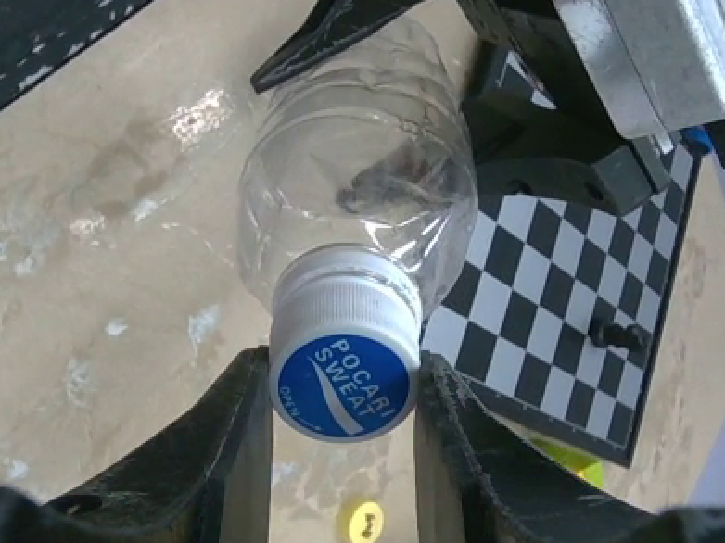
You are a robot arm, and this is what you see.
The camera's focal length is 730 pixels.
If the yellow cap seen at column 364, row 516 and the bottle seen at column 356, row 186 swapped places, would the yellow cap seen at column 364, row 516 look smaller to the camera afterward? no
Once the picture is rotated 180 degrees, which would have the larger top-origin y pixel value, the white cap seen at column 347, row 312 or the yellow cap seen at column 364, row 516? the white cap
